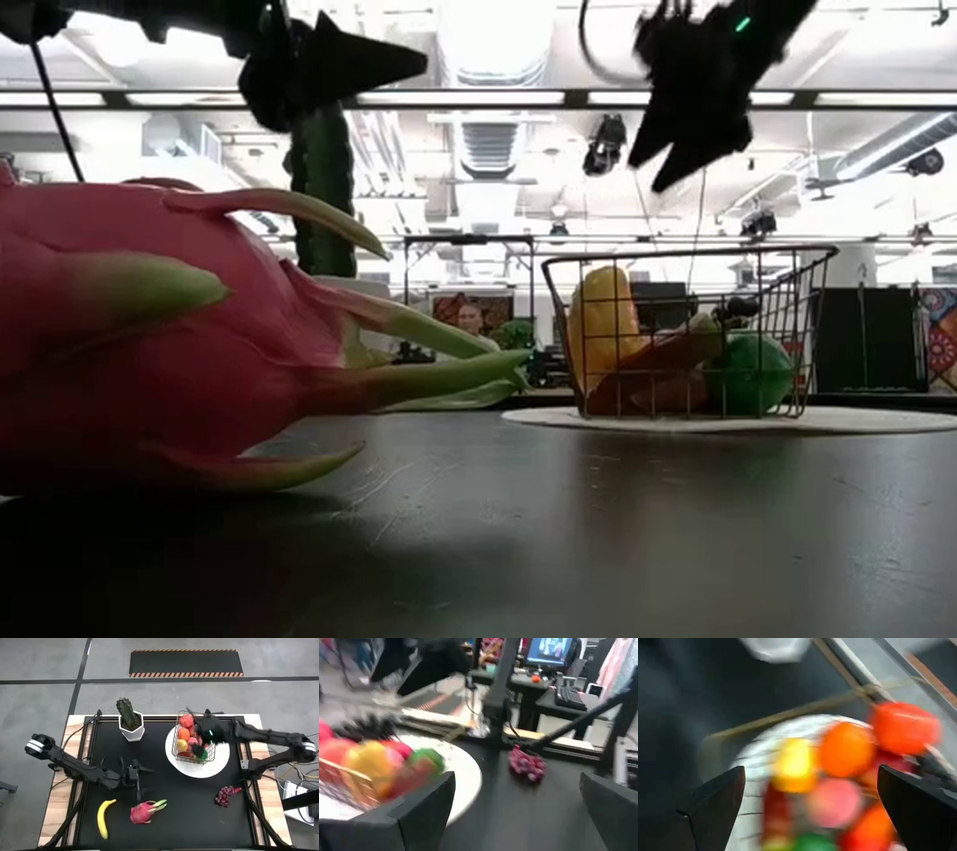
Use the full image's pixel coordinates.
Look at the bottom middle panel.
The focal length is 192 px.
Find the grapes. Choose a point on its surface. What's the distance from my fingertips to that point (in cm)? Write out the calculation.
Where the fingertips would meet: pixel (519, 779), depth ≈ 11.0 cm
Grapes: pixel (526, 763), depth ≈ 47.2 cm
Ahead = object depth - fingertip depth = 47.2 - 11.0 = 36.2 cm
Right of the fingertips ≈ 5.2 cm
Down from the fingertips ≈ 2.4 cm
Distance = √(ahead² + right² + down²) = √(36.2² + 5.2² + 2.4²) = 36.7 cm
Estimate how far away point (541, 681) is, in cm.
100.3
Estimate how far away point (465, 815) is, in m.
0.35
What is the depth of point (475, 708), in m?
1.23
